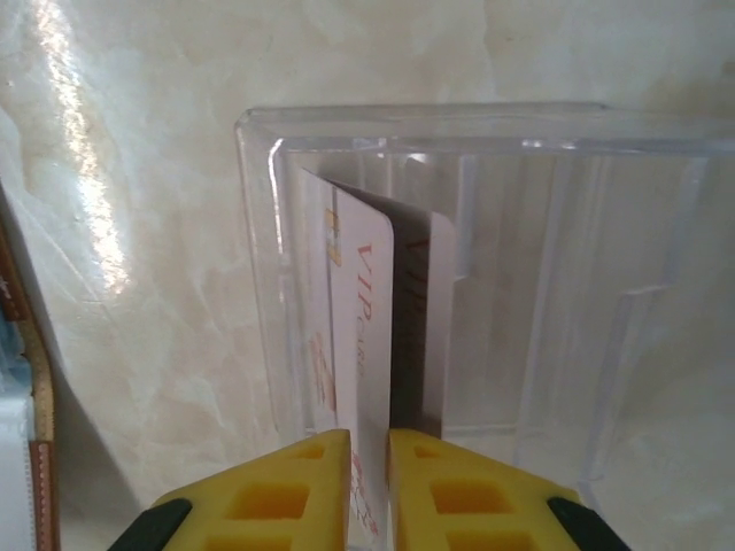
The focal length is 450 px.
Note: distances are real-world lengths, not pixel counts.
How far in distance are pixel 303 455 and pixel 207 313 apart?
7.7 cm

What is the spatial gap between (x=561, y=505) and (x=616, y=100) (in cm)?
10.2

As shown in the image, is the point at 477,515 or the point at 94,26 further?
the point at 94,26

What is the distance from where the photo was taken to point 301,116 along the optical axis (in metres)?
0.118

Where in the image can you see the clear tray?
[258, 264]

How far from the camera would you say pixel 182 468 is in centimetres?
16.9

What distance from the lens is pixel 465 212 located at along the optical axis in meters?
0.128

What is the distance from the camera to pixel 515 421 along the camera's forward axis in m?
0.159

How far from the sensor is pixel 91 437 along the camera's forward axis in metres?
0.163

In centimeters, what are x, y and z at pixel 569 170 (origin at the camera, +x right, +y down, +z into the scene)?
(5.5, -3.0, 12.3)

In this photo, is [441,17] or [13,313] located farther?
[13,313]

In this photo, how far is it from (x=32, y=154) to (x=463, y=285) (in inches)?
4.98

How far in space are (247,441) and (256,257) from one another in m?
0.072

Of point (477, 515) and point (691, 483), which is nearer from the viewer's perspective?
point (477, 515)

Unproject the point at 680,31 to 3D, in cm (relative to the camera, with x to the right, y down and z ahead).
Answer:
(7.7, -6.1, 11.0)

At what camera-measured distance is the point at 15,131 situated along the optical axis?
0.119 meters

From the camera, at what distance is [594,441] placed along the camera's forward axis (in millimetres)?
162

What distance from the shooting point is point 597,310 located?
0.140 metres
